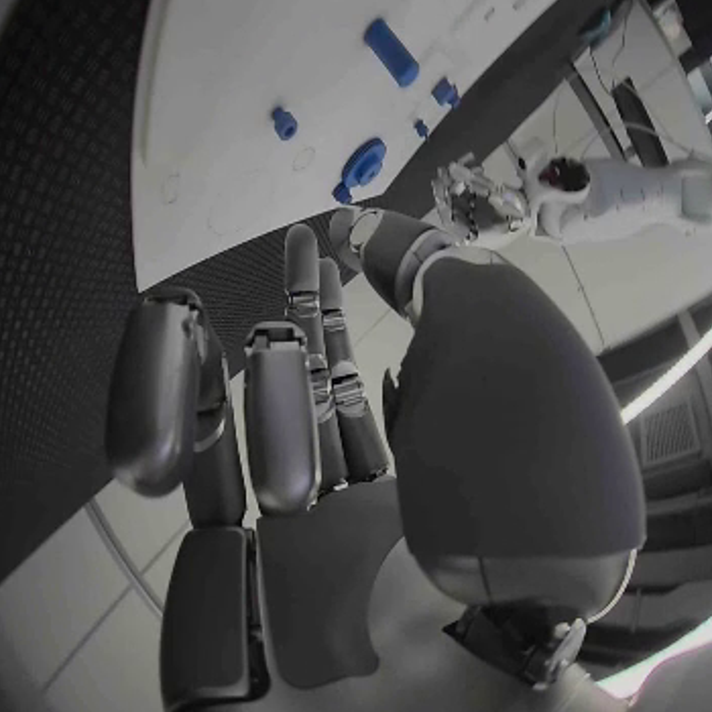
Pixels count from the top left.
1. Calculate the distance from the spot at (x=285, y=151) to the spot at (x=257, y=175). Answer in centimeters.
2.9
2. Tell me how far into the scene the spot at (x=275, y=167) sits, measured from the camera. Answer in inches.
8.3
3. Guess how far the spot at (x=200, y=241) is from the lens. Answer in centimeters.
21.5
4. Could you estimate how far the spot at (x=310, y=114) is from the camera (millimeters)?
182
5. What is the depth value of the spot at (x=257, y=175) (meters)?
0.203
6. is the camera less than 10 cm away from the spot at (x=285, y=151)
nope
